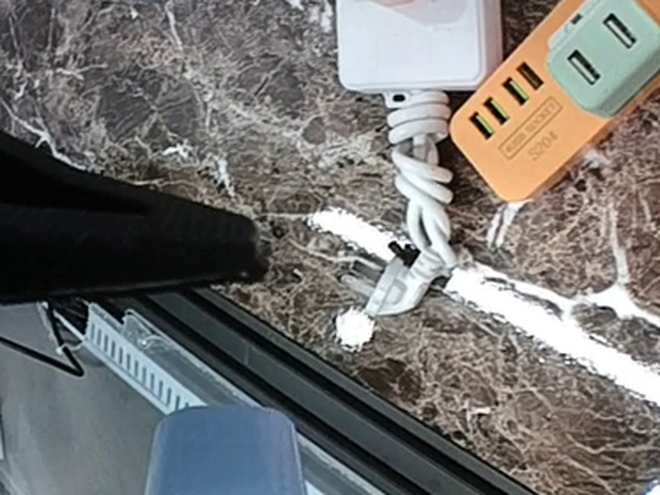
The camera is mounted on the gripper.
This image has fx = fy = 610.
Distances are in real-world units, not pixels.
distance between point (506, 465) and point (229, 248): 28 cm
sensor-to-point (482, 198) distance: 30 cm
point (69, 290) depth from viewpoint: 7 cm
